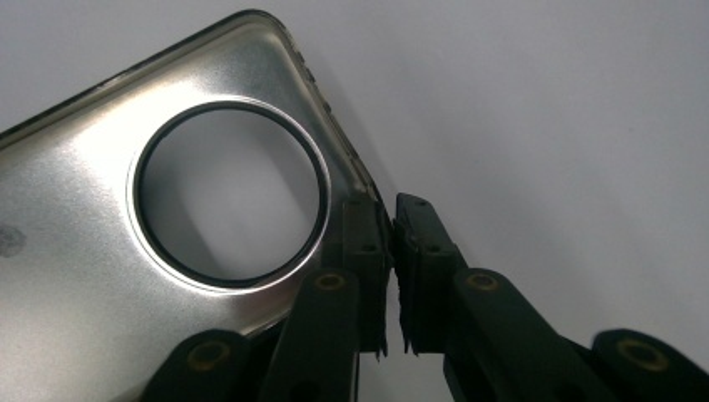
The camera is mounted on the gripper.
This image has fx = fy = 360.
How far off is pixel 597,186 from whoever took this picture?
Options: 6 inches | 3 inches
Answer:
6 inches
Say the depth of pixel 183,76.
Options: 8 inches | 14 inches | 27 inches | 4 inches
Answer:
4 inches
Estimate the distance from the camera to pixel 586,188.
Options: 3 inches | 11 inches | 23 inches | 6 inches
Answer:
6 inches
At what distance from the camera does pixel 427,382 appear?
Options: 5 inches | 3 inches | 2 inches
Answer:
5 inches
How far are pixel 597,186 and pixel 637,136 from each other?
Answer:
1 inch
Does the camera see pixel 637,136 at a greater distance than pixel 253,260?
Options: No | Yes
Answer:
Yes
Give the depth of pixel 445,273 relative to the camera.
Options: 2 inches | 3 inches
Answer:
3 inches
